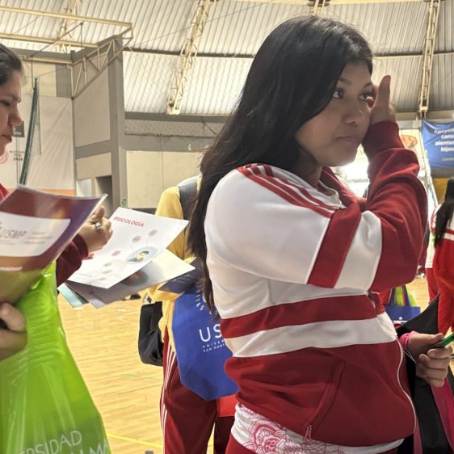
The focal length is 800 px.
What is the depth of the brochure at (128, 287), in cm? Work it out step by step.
Opposite edges: (67, 301), (191, 263)
True span ≈ 20.5 cm
Apparent span = √((191 − 67)² + (301 − 263)²) = 130 px
Distance = focal length × true span / apparent span = 800 × 20.5 / 130 = 126.2 cm
